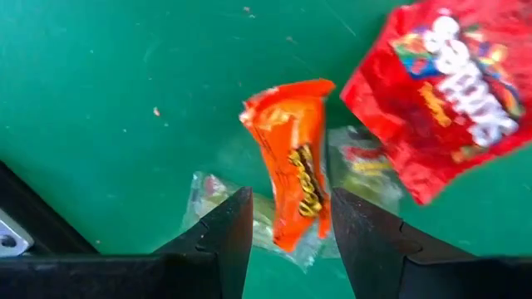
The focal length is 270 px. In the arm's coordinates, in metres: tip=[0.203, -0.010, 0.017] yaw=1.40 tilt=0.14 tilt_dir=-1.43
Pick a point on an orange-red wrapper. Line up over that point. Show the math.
Orange-red wrapper: at (296, 179)
Spot straight below the gripper: (293, 194)
Error right in the picture: about 0.001 m
Error up in the picture: about 0.006 m
Picture right, in the arm's axes = (cos(yaw), sin(yaw)) = (cos(1.40), sin(1.40)) = (0.170, 0.985)
Picture up, in the arm's axes = (-sin(yaw), cos(yaw)) = (-0.985, 0.170)
Move = error right * picture right + error up * picture up = 0.001 * (0.170, 0.985) + 0.006 * (-0.985, 0.170) = (-0.006, 0.002) m
Goal = tip + move = (0.203, -0.010) + (-0.006, 0.002) = (0.197, -0.008) m
Length of the move = sqrt((-0.006)^2 + 0.002^2) = 0.006 m
Lined up before the move (within 0.02 m)? 0.006 < 0.02, so yes
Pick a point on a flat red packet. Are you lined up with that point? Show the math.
Flat red packet: at (440, 99)
Spot straight below the gripper: (293, 194)
Error right in the picture: about 0.052 m
Error up in the picture: about 0.039 m
Picture right, in the arm's axes = (cos(yaw), sin(yaw)) = (cos(1.40), sin(1.40)) = (0.170, 0.985)
Picture up, in the arm's axes = (-sin(yaw), cos(yaw)) = (-0.985, 0.170)
Move = error right * picture right + error up * picture up = 0.052 * (0.170, 0.985) + 0.039 * (-0.985, 0.170) = (-0.030, 0.058) m
Goal = tip + move = (0.203, -0.010) + (-0.030, 0.058) = (0.173, 0.048) m
Length of the move = sqrt((-0.030)^2 + 0.058^2) = 0.065 m
Lined up (within 0.02 m)? 0.065 >= 0.02, so no
